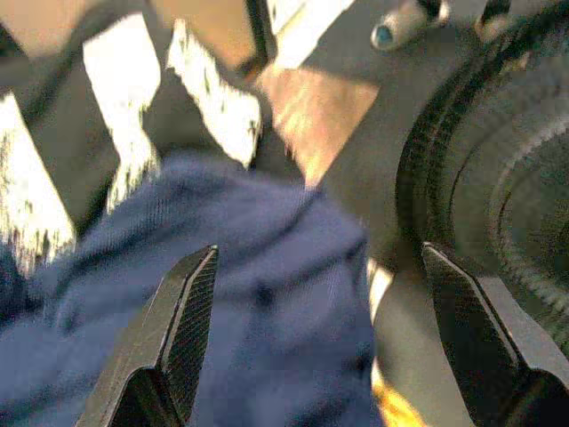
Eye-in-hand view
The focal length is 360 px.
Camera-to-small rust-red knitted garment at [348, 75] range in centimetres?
not in the image
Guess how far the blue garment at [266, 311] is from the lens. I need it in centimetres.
14.7 cm
